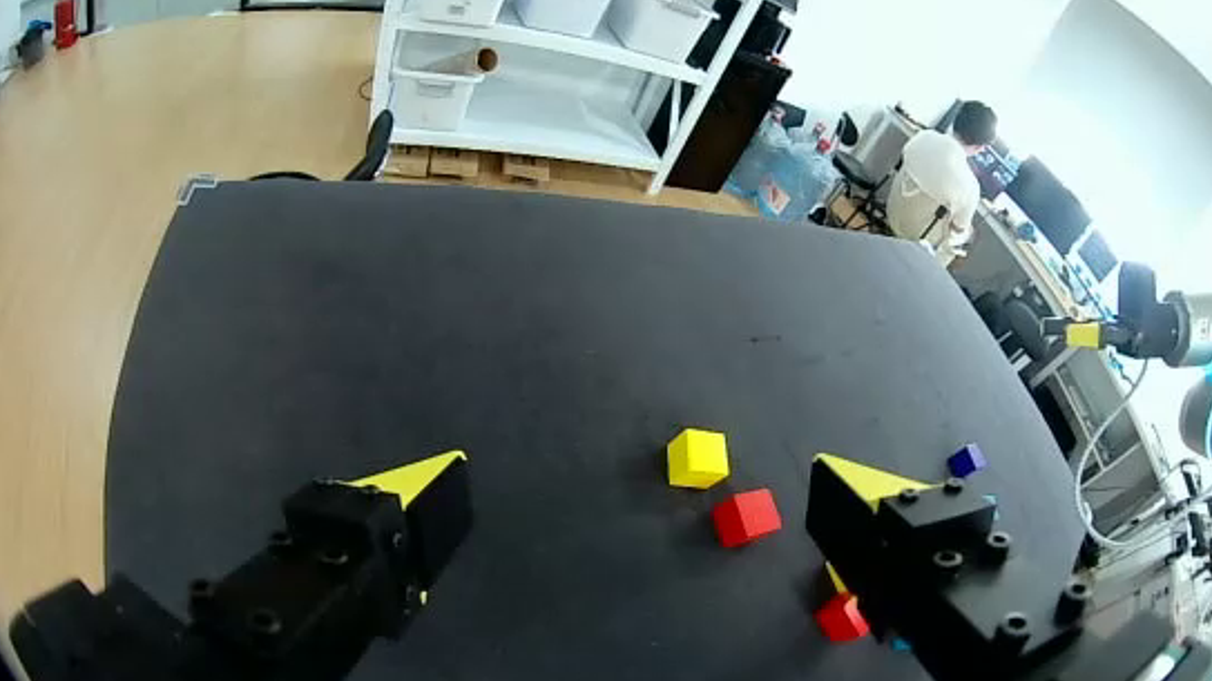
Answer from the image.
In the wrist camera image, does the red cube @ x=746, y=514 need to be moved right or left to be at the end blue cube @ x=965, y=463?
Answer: right
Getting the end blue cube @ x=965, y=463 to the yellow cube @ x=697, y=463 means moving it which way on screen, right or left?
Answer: left
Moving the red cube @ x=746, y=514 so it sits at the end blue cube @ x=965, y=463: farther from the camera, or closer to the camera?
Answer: farther
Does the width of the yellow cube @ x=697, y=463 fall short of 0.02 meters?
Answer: no
